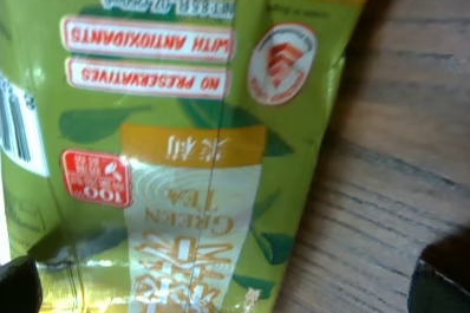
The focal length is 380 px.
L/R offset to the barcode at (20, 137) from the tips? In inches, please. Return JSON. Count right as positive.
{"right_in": -1.8}
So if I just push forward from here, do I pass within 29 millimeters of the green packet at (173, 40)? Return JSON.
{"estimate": false}
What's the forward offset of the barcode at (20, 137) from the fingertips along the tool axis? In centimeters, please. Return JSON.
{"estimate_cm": 0.8}
